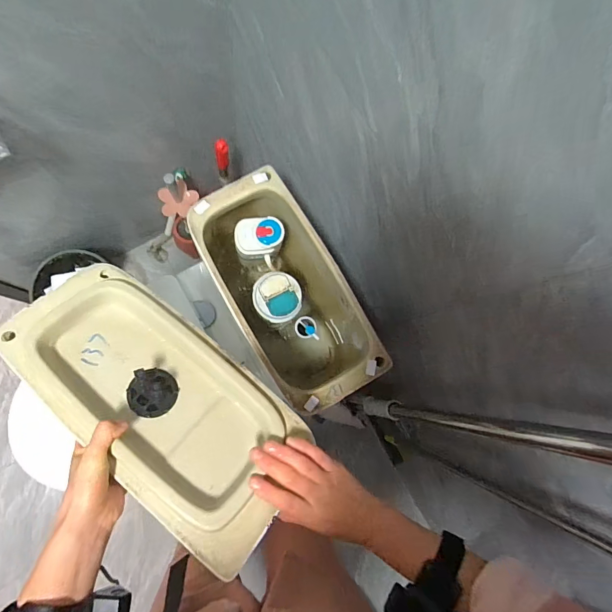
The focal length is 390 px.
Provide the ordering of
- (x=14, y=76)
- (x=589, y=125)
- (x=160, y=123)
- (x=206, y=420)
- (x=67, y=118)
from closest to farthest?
(x=589, y=125) → (x=206, y=420) → (x=14, y=76) → (x=67, y=118) → (x=160, y=123)

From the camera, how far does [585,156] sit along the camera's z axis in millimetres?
283

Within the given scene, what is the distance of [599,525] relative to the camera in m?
0.548

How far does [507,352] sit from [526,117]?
27.8cm

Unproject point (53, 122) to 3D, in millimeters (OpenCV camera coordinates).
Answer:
(-448, -323, 637)

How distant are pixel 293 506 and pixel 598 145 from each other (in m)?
0.393

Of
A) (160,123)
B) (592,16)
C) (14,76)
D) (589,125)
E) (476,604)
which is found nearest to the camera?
(592,16)

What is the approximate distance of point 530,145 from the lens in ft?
1.027

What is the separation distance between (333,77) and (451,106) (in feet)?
0.638

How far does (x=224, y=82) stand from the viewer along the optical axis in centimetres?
77.9

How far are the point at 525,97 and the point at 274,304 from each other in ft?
1.457

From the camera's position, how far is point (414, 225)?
1.687 feet

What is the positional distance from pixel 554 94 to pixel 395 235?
0.298 m

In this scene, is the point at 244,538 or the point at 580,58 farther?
the point at 244,538

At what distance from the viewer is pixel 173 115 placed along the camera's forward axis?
812mm

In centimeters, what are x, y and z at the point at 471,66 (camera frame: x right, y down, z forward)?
(12.8, -19.0, 31.9)

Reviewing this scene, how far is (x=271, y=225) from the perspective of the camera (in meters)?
0.627

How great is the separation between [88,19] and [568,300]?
2.240 feet

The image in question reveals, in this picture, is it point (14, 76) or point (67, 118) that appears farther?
point (67, 118)

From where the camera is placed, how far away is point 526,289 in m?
0.403

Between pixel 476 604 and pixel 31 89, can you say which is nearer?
pixel 476 604

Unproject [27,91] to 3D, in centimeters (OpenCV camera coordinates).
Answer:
(-44.1, -33.8, 56.4)

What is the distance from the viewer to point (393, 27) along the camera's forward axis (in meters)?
0.363
